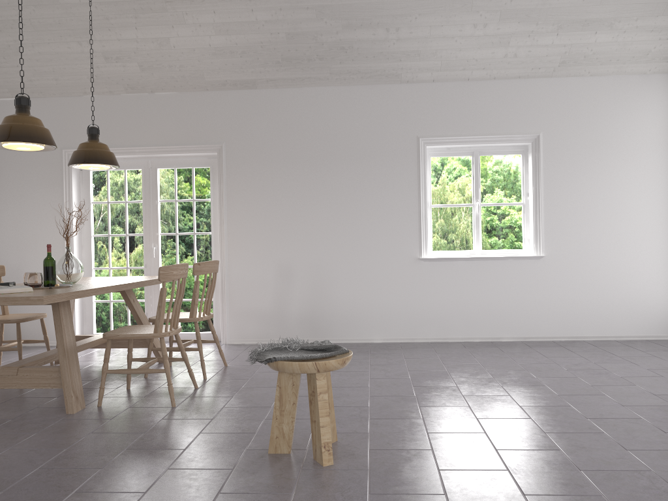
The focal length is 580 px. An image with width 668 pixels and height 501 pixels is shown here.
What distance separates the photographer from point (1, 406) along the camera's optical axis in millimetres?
3760

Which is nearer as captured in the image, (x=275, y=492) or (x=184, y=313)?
(x=275, y=492)

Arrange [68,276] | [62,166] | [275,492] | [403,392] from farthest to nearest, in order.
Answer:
1. [62,166]
2. [68,276]
3. [403,392]
4. [275,492]

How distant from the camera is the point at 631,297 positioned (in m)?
5.77

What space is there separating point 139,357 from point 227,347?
86 centimetres

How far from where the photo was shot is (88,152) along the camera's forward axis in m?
4.75

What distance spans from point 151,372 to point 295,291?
2.43m

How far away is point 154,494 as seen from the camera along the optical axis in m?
2.35

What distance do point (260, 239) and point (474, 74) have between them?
273 centimetres

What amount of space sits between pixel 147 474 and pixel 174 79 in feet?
14.4

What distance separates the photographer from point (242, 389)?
13.3 ft

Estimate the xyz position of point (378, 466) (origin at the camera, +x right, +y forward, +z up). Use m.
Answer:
(0.20, 2.59, -0.97)

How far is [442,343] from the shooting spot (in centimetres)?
579

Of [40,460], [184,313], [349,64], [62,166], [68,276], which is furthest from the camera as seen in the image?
[62,166]

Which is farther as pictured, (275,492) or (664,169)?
(664,169)

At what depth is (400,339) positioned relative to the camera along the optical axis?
592 cm

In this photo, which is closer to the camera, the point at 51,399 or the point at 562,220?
the point at 51,399

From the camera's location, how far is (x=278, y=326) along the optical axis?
19.7 feet

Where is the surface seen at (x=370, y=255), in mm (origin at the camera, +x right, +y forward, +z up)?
(378, 5929, -50)

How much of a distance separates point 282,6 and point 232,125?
1335mm

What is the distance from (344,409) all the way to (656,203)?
4.11 metres

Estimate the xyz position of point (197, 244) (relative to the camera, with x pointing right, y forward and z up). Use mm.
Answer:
(-1479, 6261, 67)

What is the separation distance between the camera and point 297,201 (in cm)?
597
